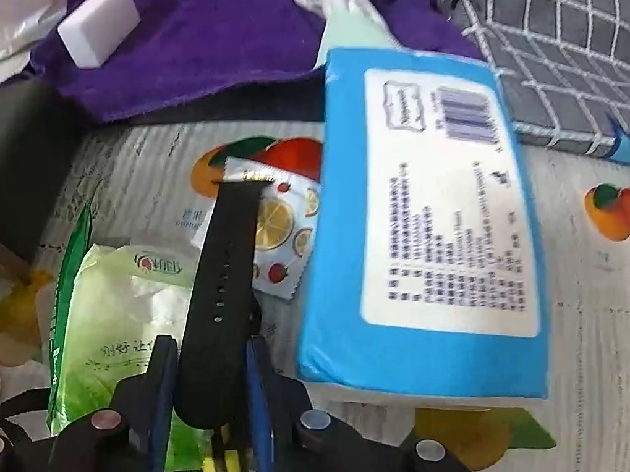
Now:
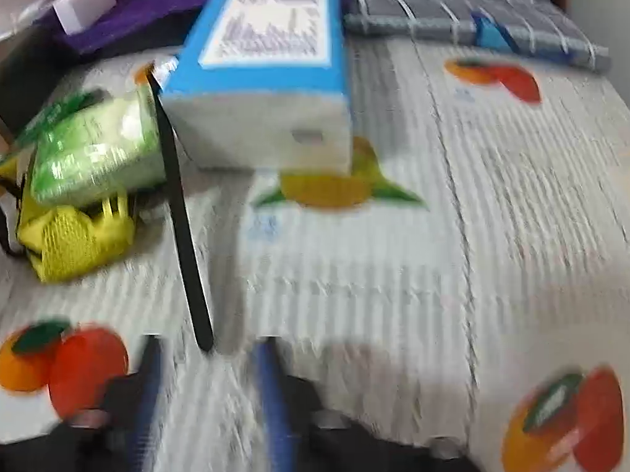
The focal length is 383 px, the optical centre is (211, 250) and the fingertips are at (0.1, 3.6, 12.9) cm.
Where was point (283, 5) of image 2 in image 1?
[455, 147]
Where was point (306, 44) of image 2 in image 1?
[512, 288]
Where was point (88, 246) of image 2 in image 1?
out of view
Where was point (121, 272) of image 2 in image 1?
out of view
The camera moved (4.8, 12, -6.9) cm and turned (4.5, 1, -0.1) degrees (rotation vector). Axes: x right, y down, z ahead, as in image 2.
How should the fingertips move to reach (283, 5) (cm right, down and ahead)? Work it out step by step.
In image 1: (455, 147)
Lens distortion: too large to triangulate
Depth: about 19.1 cm
Right of the camera: about 4.3 cm
Down from the camera: about -14.6 cm
Offset = (right, down, depth) - fingertips = (4.3, -14.6, 19.1) - (0.1, 3.6, 12.9) = (4.2, -18.2, 6.2) cm
Between the fingers? no
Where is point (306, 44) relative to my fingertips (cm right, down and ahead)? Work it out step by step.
In image 1: (512, 288)
Lens distortion: too large to triangulate
Depth: about 16.4 cm
Right of the camera: about 4.7 cm
Down from the camera: about -10.1 cm
Offset = (right, down, depth) - fingertips = (4.7, -10.1, 16.4) - (0.1, 3.6, 12.9) = (4.6, -13.7, 3.5) cm
Between the fingers? no
